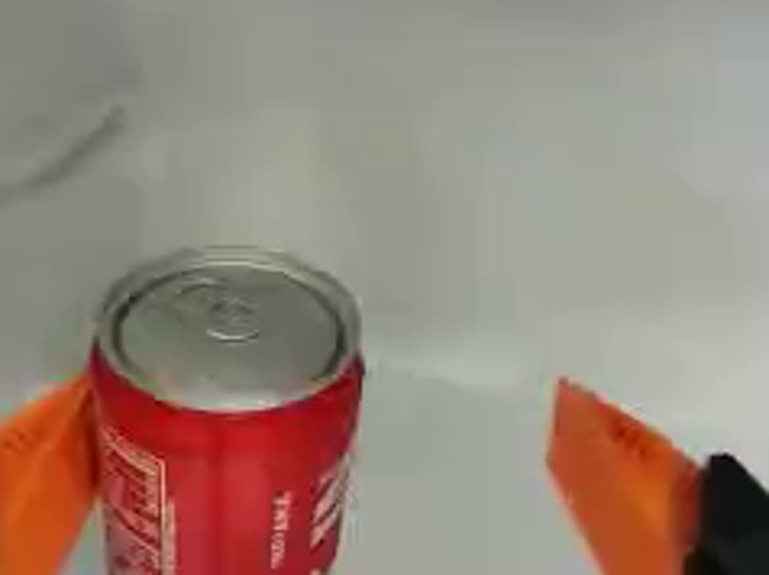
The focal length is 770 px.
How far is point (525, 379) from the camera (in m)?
0.320
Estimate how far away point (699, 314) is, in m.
0.295
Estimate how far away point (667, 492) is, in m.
0.141
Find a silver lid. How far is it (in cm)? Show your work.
Location: (227, 331)
Edges: (98, 329), (357, 329)
Size in the image = 357 - 98 = 259 px
True size ≈ 5.2 cm
Depth = focal length × true size / size in the image = 770 × 5.2 / 259 = 15.5 cm
